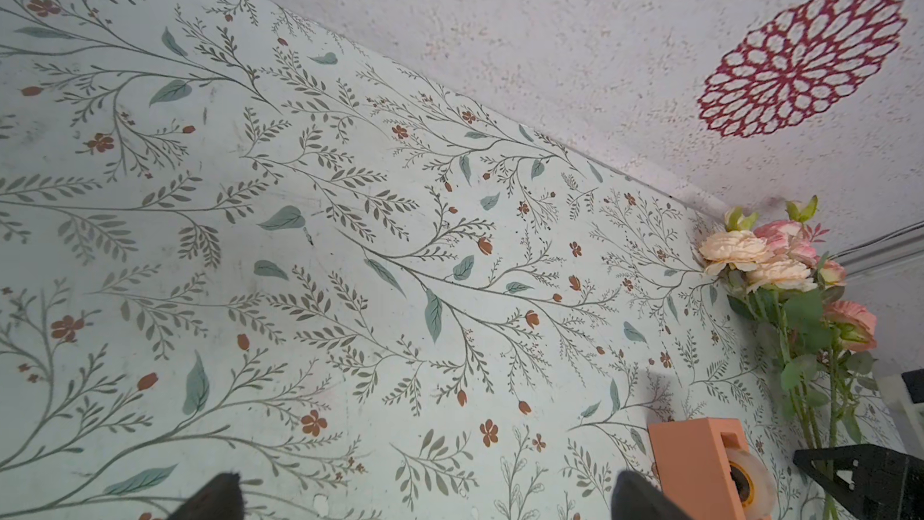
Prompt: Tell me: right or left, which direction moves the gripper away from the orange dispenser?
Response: left

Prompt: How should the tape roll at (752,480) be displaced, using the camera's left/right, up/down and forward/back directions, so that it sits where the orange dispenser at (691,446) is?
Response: 33 millimeters left; 16 millimeters up; 21 millimeters forward

